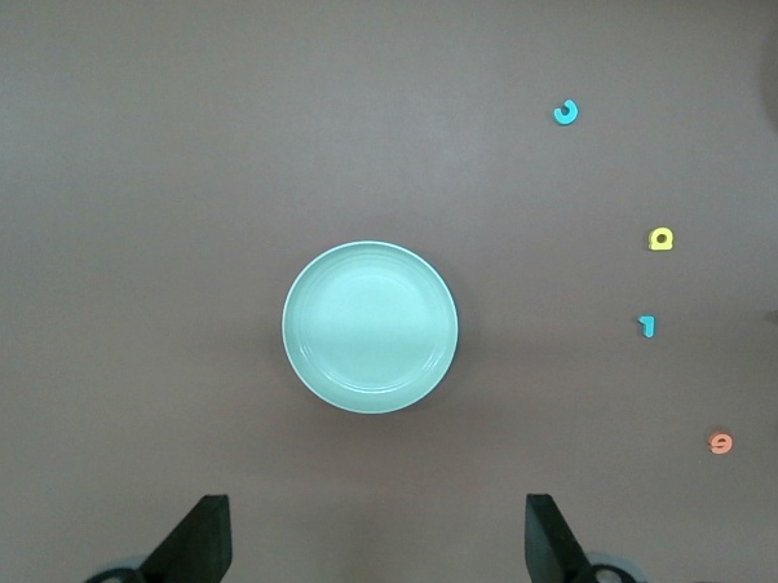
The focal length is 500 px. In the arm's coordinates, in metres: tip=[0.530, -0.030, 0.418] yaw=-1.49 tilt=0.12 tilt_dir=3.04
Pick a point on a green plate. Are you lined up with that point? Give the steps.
Green plate: at (371, 323)
Spot straight below the gripper: (410, 295)
Error right in the picture ≈ -0.046 m
Error up in the picture ≈ -0.032 m
Picture right, in the arm's axes = (cos(yaw), sin(yaw)) = (cos(-1.49), sin(-1.49)) = (0.081, -0.997)
Picture up, in the arm's axes = (-sin(yaw), cos(yaw)) = (0.997, 0.081)
Move = error right × picture right + error up × picture up = -0.046 × (0.081, -0.997) + (-0.032) × (0.997, 0.081) = (-0.036, 0.043) m
Goal = tip + move = (0.530, -0.030) + (-0.036, 0.043) = (0.494, 0.013) m
Distance to move = √((-0.036)² + 0.043²) = 0.056 m
Lined up (within 0.02 m)? 0.056 ≥ 0.02, so no
